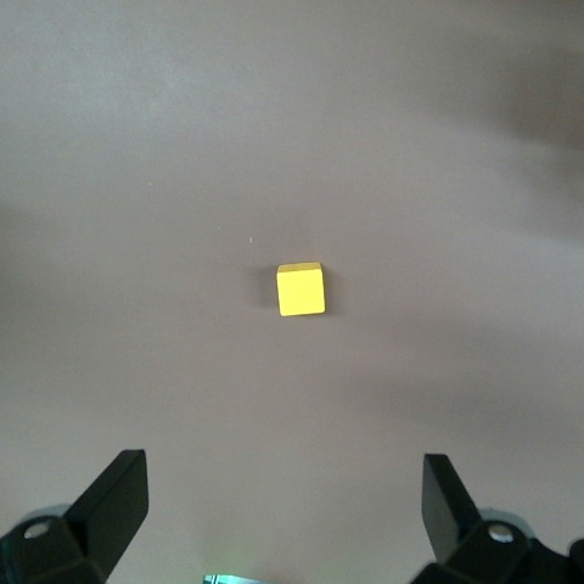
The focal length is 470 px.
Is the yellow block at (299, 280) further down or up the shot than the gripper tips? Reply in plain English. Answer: In the shot, the yellow block at (299, 280) appears further up.
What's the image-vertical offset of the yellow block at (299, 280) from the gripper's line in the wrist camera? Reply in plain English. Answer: Around 3.3 centimeters up, I think.
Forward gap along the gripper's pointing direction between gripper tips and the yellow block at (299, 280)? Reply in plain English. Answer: 35.9 centimeters in the pointing direction.
